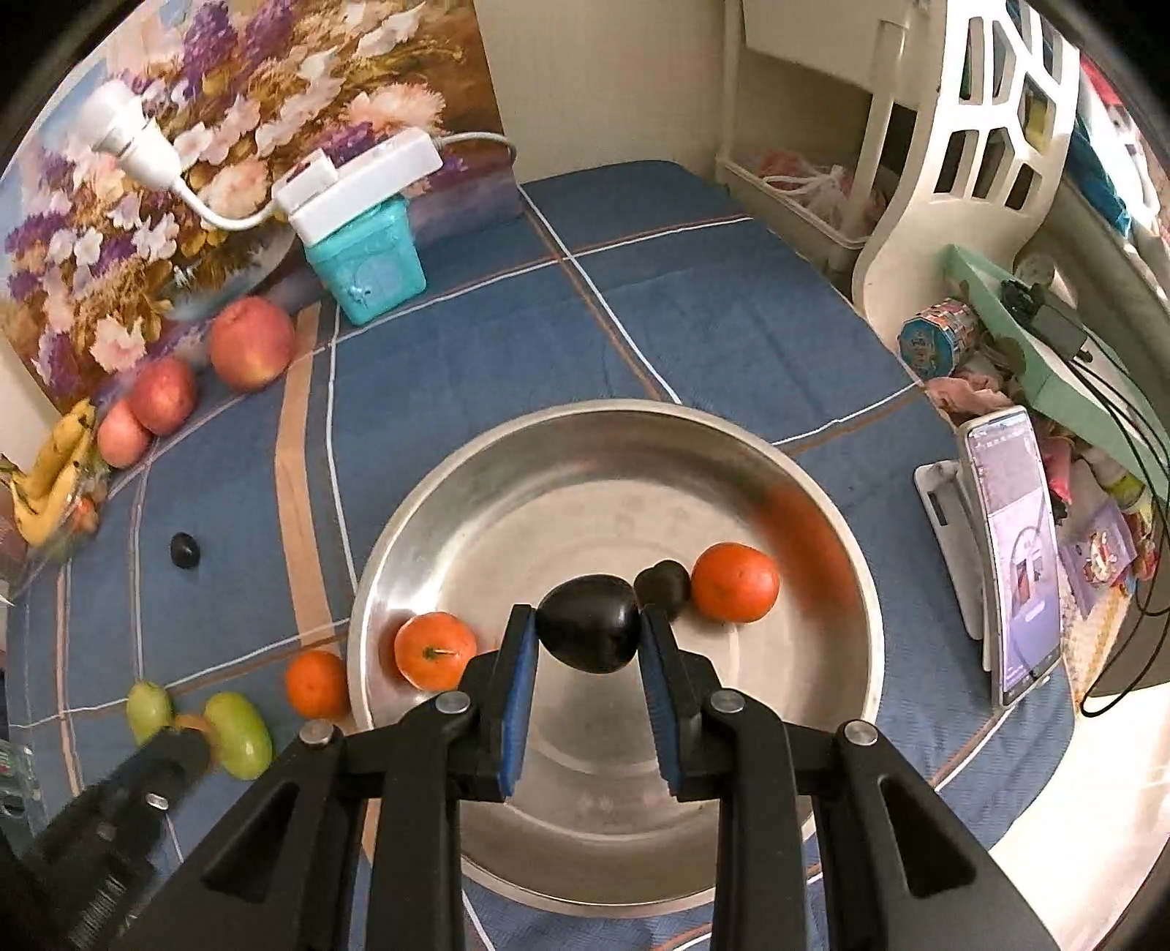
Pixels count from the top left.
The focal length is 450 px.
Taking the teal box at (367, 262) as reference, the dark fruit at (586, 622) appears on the right side in the photo.
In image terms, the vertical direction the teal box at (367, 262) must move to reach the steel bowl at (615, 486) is down.
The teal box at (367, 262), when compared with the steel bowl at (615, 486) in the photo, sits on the left.
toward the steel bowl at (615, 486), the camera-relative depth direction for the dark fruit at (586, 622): farther
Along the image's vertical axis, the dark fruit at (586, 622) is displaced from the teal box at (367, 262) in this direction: down.
